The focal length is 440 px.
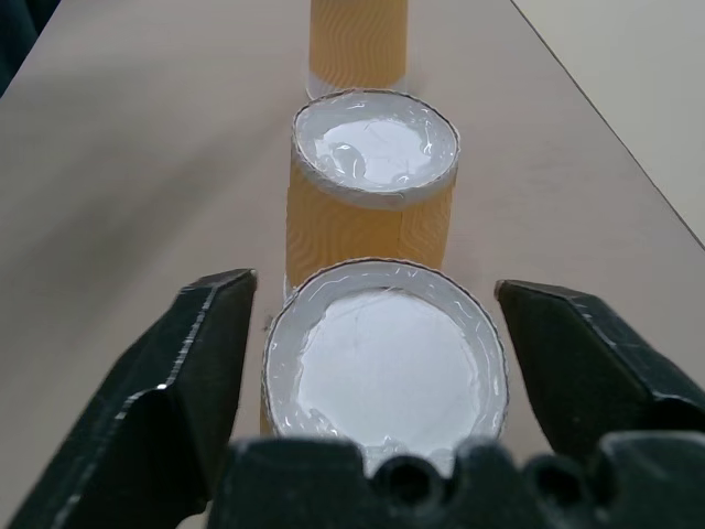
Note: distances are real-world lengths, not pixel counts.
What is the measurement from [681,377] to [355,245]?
3.43 inches

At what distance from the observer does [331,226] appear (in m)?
0.132

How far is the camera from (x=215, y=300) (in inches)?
2.96

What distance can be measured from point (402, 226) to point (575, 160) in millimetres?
211

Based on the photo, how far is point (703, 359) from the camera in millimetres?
195

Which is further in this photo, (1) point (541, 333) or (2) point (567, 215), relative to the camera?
(2) point (567, 215)

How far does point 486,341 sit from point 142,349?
0.068 m

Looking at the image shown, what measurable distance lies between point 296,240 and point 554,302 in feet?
0.295

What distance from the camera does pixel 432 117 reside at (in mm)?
148

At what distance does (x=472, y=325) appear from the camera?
0.098 metres

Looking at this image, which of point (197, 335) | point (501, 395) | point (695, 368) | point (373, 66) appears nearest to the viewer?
point (197, 335)

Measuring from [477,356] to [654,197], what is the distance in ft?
0.792

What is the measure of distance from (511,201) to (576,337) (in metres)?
0.199

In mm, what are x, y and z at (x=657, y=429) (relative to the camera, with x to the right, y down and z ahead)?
(43, 23, 60)

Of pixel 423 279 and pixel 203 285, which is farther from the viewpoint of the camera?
pixel 423 279

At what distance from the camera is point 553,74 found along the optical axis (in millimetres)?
353

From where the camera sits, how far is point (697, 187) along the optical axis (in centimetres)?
26.9

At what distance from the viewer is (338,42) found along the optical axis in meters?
0.243

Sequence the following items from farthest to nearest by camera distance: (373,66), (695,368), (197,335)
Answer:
(373,66) → (695,368) → (197,335)

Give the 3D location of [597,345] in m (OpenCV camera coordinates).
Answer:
(0.039, 0.013, 0.067)

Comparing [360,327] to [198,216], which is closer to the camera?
[360,327]

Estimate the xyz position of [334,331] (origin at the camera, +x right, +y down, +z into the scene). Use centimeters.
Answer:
(-0.3, 1.5, 9.6)

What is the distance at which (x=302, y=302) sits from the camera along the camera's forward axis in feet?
0.319
